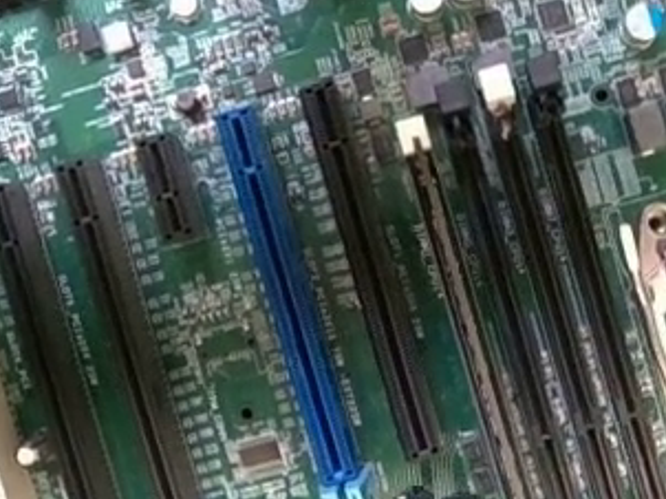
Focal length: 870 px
What's the camera depth reading for the thin strip at x=479, y=327? Use a full sentence.
Answer:
The camera's distance to the thin strip at x=479, y=327 comes out to 203 millimeters.
So how far is the spot at x=199, y=486 from the thin strip at x=479, y=327? Use a full sentence.
Answer:
The straight-line distance between the spot at x=199, y=486 and the thin strip at x=479, y=327 is 79 millimeters.
Distance of the spot at x=360, y=369 from the lens? Use a full sentence.
Answer:
Measured from the camera, the spot at x=360, y=369 is 209 millimeters away.
Find the distance between the spot at x=481, y=186 and the camera. Use a full sentence.
Answer:
The image puts the spot at x=481, y=186 at a depth of 200 millimeters.
What distance is the spot at x=23, y=466 from the camera at? Use a full sentence.
Answer:
The camera's distance to the spot at x=23, y=466 comes out to 214 millimeters.
What is the direct line distance between the spot at x=305, y=475 and the spot at x=481, y=186? Use a full sentence.
Answer:
distance from the spot at x=305, y=475 to the spot at x=481, y=186 is roughly 82 millimeters
Tell me if the spot at x=305, y=475 is nearer to the camera than 100 millimeters. Answer yes or no.
Answer:
no
